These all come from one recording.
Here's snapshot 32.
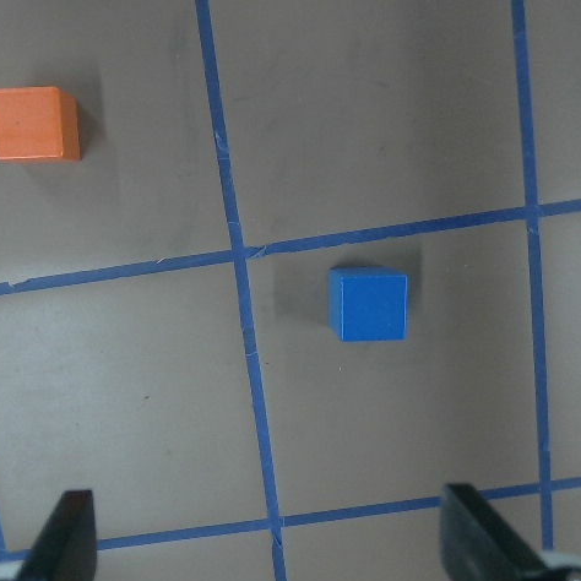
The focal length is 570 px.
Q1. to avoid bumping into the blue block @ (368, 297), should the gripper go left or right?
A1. Left

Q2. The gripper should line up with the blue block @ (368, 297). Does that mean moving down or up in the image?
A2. Up

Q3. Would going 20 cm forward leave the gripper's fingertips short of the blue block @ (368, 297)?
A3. Yes

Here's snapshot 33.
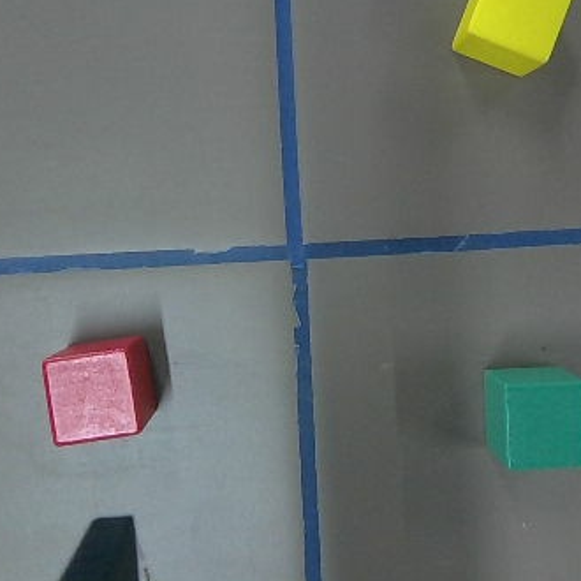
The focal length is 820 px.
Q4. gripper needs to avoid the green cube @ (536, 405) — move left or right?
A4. Left

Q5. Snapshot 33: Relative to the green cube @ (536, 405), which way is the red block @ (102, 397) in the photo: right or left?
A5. Left

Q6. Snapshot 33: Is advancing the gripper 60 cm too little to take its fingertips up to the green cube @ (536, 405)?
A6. No

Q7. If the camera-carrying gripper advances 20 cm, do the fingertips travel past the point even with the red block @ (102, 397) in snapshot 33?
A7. No

